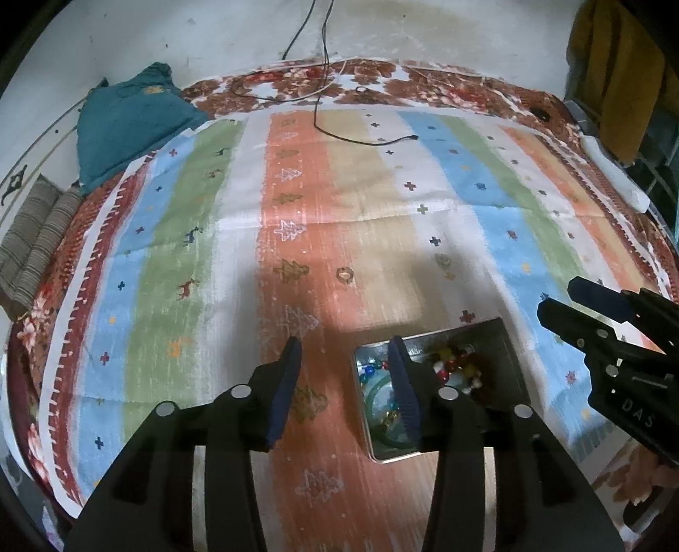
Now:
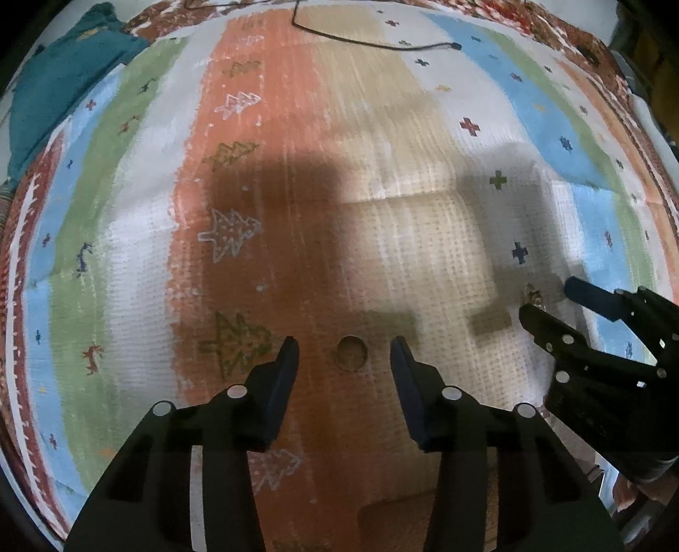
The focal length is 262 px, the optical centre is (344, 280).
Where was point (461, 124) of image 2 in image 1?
[405, 185]
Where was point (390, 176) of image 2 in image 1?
[365, 210]
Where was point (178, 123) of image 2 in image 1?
[254, 179]
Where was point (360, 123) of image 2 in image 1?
[350, 187]
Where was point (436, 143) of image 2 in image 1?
[389, 195]
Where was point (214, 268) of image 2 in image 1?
[282, 242]
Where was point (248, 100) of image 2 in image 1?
[294, 173]
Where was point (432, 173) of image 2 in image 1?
[385, 209]
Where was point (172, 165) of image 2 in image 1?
[255, 199]
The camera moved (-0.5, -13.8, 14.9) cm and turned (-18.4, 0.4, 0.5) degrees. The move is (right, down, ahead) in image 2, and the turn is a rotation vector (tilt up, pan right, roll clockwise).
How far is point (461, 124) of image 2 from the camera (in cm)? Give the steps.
In image 1: (405, 185)
Lens distortion: too large to triangulate
Depth by eye ≈ 17.3 cm
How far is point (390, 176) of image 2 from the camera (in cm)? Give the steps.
In image 1: (365, 210)
Lens distortion: too large to triangulate
Depth by eye ≈ 15.9 cm
